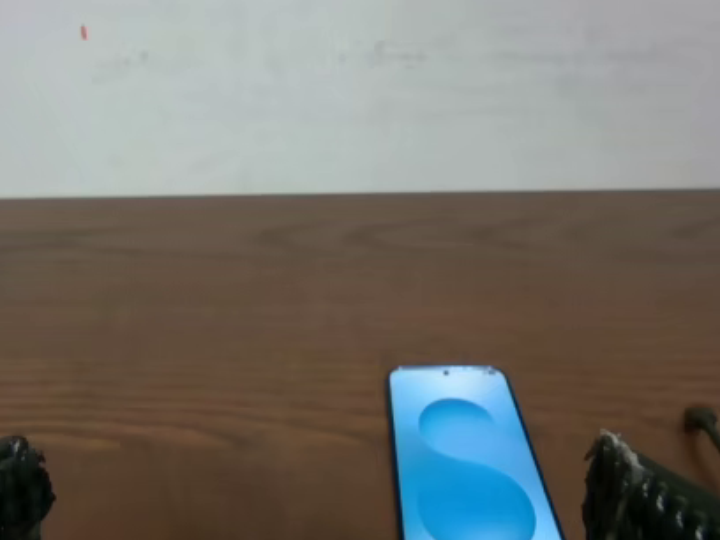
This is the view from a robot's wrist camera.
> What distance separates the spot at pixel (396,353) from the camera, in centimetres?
39.3 centimetres.
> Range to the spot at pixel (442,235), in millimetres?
544 millimetres.
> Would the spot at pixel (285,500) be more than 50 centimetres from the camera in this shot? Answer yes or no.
No.
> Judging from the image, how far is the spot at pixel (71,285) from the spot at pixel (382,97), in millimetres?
341 millimetres.
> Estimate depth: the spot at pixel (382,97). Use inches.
22.8 inches.
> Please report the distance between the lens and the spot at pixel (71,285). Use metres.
0.455 metres.
